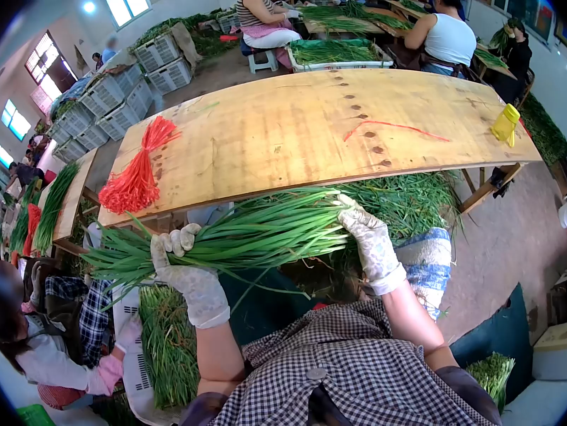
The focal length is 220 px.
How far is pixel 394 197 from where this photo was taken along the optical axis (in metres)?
0.967

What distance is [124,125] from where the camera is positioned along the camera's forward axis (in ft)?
5.844

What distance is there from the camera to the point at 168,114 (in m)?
0.683

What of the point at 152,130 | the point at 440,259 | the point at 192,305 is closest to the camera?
the point at 192,305

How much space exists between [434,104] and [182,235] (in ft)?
2.528

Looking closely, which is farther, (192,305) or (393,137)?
(393,137)

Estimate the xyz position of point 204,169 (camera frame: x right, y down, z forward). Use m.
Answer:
(-0.197, -0.109, 0.514)

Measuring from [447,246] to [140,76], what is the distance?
3.077m

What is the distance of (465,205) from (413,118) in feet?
2.567

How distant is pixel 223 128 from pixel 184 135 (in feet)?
0.453

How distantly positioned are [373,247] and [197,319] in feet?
0.947

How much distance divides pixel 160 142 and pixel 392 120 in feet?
2.289

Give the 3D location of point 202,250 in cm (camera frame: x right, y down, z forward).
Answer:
(-11.4, 5.2, 29.0)

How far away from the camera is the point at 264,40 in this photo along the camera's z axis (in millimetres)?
1474

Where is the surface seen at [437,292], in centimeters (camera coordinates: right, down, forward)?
(37.9, 19.4, 41.5)

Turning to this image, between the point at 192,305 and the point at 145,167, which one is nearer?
the point at 192,305

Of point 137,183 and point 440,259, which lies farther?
point 137,183

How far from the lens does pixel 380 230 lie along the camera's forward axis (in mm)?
312

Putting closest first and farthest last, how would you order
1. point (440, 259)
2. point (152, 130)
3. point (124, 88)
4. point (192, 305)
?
point (192, 305), point (440, 259), point (152, 130), point (124, 88)

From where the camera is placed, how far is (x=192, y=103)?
0.673 m

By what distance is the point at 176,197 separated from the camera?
49.2 centimetres

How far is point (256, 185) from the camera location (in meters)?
0.469

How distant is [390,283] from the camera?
0.932 ft
